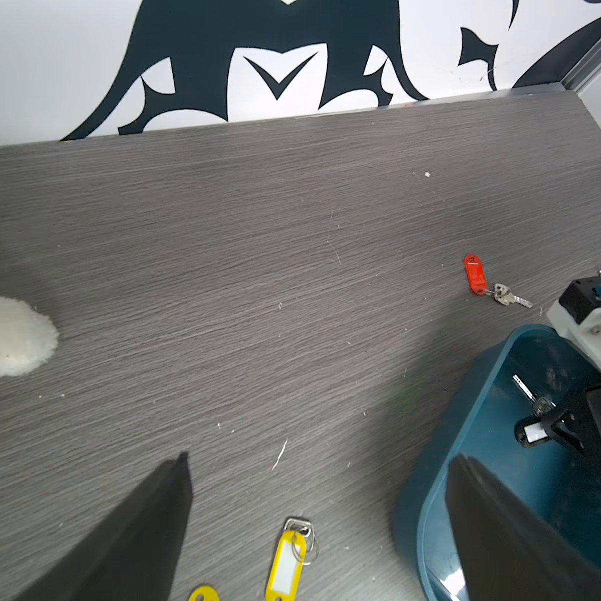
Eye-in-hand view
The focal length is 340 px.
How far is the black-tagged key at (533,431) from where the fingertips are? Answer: 31 cm
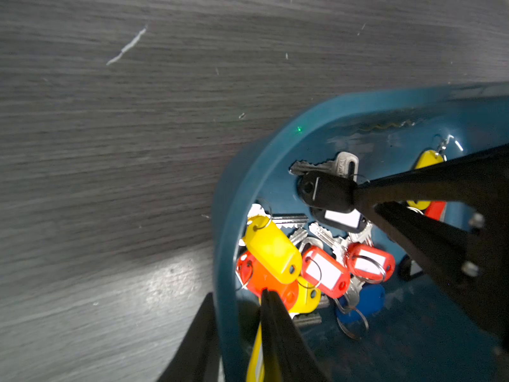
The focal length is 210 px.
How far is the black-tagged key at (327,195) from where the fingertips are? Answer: 7 cm
